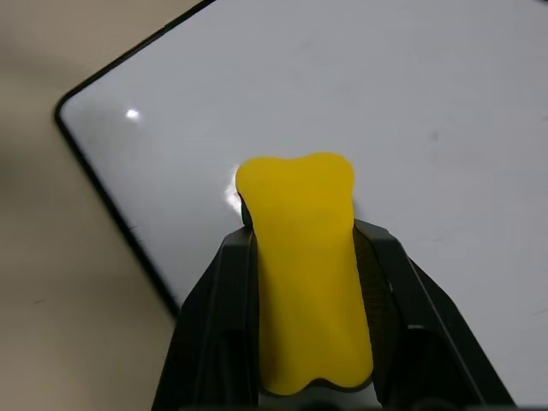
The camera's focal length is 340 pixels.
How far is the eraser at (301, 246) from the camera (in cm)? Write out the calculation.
True size ≈ 6.0 cm
Endpoints: (292, 158), (316, 378)
Size in the image = √((316 − 292)² + (378 − 158)²) = 221 px
Depth = focal length × true size / size in the image = 340 × 6.0 / 221 = 9.2 cm
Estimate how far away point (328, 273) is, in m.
0.09
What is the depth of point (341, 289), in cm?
8.6
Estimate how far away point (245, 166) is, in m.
0.10
